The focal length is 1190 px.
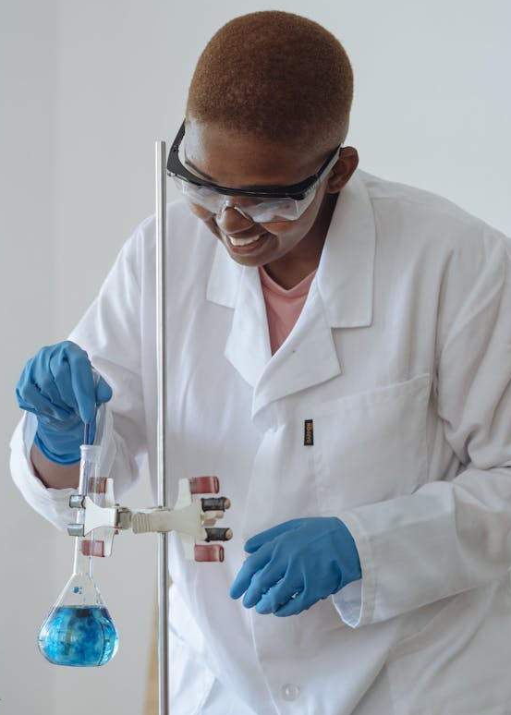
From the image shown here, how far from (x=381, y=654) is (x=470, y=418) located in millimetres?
325

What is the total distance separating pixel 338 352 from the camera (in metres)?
1.61

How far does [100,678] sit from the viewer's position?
11.0ft

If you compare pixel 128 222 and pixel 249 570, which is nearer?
pixel 249 570

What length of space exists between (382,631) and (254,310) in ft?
1.54

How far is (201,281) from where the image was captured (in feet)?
5.62

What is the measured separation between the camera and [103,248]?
350cm

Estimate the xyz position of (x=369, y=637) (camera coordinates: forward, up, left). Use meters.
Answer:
(1.52, -0.36, -0.15)

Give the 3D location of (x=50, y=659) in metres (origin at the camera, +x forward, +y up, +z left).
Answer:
(1.29, -0.33, 0.22)

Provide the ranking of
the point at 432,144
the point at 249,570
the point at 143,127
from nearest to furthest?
the point at 249,570, the point at 432,144, the point at 143,127

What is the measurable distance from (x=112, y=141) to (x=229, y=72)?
215 cm

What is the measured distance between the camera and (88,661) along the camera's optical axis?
1.28 meters

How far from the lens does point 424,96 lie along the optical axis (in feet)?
9.28

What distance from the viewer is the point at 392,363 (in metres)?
1.56

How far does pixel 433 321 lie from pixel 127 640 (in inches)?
79.8

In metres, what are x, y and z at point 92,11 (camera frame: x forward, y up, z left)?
(3.59, 1.05, 0.49)

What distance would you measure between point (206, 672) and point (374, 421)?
1.36 ft

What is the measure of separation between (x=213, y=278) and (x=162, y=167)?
0.37 m

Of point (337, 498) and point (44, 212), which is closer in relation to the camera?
point (337, 498)

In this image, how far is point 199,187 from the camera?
4.73 feet

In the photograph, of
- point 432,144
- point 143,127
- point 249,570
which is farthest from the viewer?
point 143,127

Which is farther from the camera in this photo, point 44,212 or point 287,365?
point 44,212

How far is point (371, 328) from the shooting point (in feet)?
5.26
